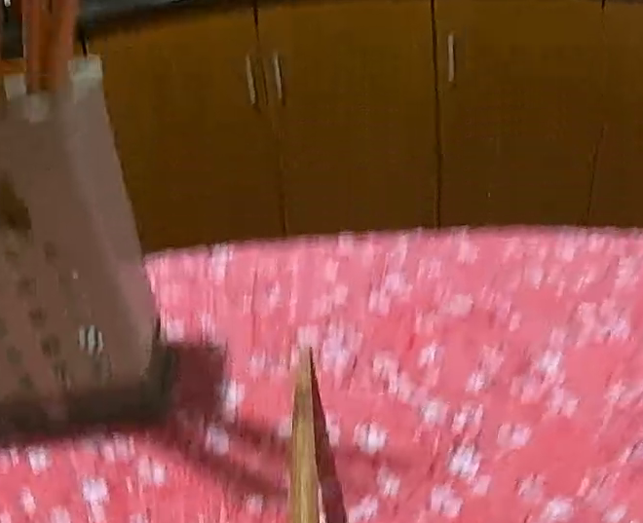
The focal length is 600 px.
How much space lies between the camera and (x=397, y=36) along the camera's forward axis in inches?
49.08

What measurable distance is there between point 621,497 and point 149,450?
0.186m

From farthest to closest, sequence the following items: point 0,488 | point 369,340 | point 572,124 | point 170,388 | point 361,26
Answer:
point 572,124 → point 361,26 → point 369,340 → point 170,388 → point 0,488

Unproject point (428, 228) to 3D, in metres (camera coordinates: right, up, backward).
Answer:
(0.263, 0.087, -1.485)

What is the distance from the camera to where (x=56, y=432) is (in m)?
0.242

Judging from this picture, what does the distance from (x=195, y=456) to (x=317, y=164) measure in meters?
1.196

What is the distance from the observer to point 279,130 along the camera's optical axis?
1332 millimetres

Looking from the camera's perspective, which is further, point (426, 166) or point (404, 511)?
point (426, 166)

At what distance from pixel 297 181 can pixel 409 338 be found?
3.754 ft

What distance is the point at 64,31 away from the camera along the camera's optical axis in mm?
162

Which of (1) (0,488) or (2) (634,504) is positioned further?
(1) (0,488)

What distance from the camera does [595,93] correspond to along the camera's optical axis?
1.320 m

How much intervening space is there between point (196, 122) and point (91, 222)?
1161 millimetres

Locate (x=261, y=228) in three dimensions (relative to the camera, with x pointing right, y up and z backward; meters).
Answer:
(-0.143, 0.082, -1.452)

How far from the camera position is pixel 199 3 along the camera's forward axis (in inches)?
46.31

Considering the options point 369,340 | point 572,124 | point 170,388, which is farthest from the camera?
point 572,124

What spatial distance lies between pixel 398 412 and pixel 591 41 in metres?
1.328

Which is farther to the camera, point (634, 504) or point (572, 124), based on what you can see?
point (572, 124)

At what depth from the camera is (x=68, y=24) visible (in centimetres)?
16.1

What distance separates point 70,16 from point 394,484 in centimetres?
19.1

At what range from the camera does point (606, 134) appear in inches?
54.05

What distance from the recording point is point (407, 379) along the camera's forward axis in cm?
25.6

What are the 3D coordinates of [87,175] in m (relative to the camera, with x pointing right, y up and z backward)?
(-0.078, 0.032, -0.192)
